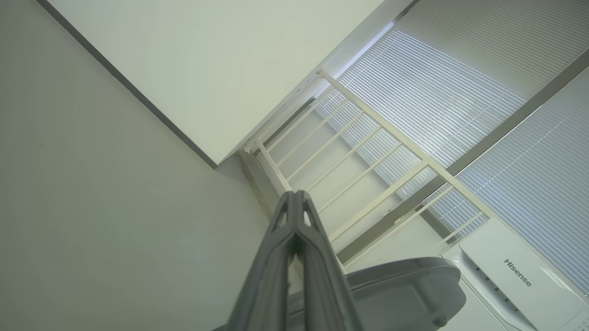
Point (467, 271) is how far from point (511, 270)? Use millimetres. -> 67
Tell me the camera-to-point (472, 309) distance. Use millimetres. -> 366
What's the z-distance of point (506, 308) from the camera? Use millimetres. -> 355
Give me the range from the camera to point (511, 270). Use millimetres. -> 368
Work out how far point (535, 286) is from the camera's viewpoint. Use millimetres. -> 349
